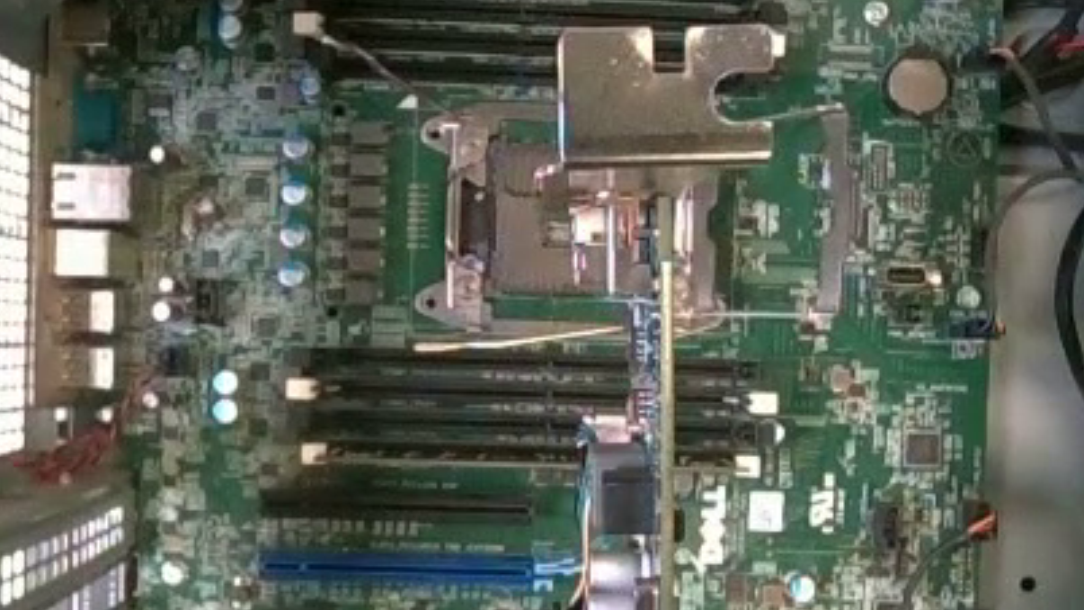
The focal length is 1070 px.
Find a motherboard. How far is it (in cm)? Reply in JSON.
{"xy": [378, 338], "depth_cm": 35.1}
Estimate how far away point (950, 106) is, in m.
0.352
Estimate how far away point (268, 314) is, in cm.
35.0
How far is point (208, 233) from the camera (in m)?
0.349
